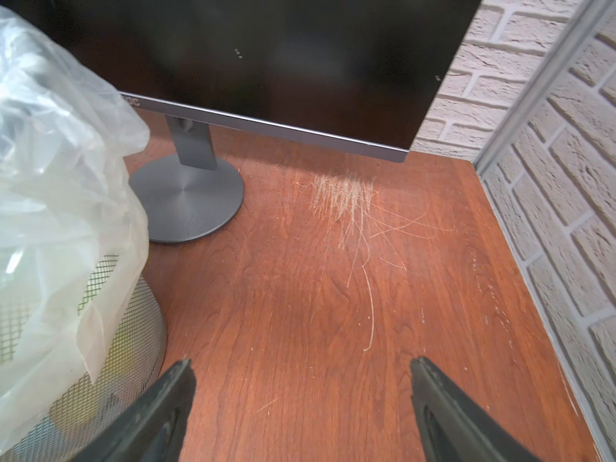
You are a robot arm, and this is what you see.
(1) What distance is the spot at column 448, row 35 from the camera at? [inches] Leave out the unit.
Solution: 7.5
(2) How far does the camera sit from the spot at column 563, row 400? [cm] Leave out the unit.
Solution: 32.2
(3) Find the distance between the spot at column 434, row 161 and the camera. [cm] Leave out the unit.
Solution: 60.0
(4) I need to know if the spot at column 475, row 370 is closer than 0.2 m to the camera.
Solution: no
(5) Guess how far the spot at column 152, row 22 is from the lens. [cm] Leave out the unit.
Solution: 21.6
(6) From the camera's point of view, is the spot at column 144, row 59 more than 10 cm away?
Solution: yes
